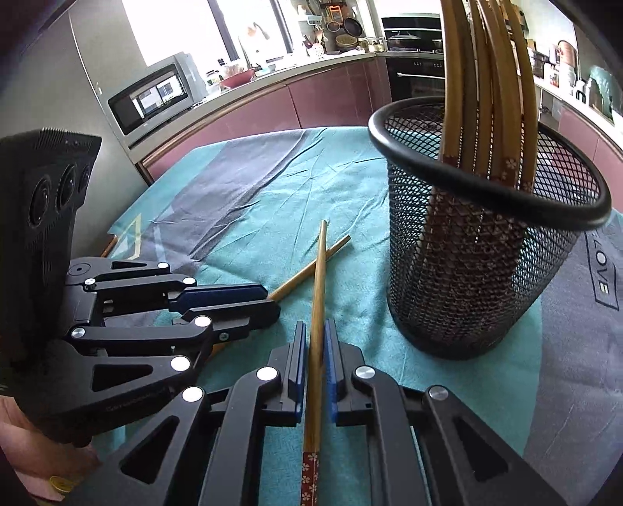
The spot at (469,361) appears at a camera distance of 9.5 centimeters.
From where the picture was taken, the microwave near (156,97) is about 52.6 centimeters away.
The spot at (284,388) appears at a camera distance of 7.5 centimeters.
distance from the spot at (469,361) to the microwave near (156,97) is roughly 99.1 centimeters
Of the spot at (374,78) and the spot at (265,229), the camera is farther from the spot at (374,78).
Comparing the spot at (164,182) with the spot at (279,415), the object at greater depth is the spot at (164,182).
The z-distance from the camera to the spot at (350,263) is 15.1 centimeters.
